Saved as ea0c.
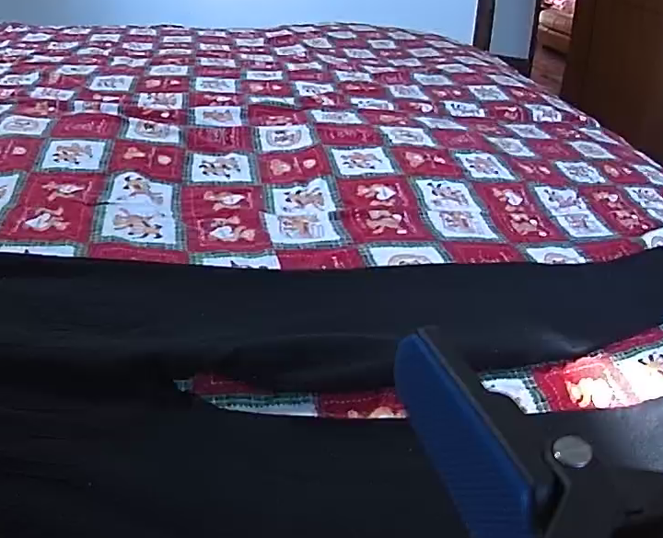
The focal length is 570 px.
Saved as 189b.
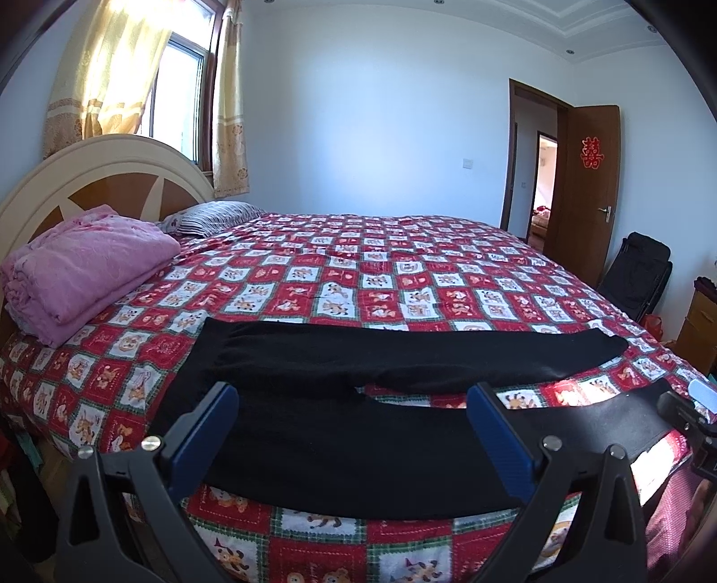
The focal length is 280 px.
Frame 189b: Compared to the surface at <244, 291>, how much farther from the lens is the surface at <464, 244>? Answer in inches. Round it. 17 inches
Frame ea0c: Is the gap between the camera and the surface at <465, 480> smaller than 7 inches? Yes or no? yes
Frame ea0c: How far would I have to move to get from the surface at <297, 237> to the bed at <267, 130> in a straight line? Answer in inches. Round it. 11 inches
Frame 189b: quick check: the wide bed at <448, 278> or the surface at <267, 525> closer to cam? the surface at <267, 525>
